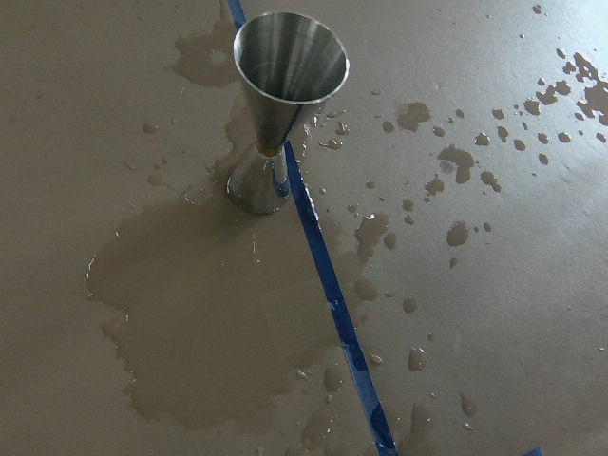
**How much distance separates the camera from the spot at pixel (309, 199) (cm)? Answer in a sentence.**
Seen from the camera, the spot at pixel (309, 199) lies at a depth of 29.0 centimetres.

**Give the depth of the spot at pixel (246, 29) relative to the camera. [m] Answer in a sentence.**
The z-distance from the camera to the spot at pixel (246, 29) is 0.183 metres.

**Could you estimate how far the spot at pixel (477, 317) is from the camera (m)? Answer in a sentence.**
Looking through the camera, the spot at pixel (477, 317) is about 0.286 metres away.

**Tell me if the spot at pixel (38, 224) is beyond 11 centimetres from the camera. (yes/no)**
yes

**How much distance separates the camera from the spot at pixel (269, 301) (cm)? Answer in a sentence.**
Along the camera's viewing axis, the spot at pixel (269, 301) is 25.9 centimetres out.

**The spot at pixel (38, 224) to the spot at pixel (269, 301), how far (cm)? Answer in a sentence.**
Taking depth into account, the spot at pixel (38, 224) and the spot at pixel (269, 301) are 13.6 centimetres apart.

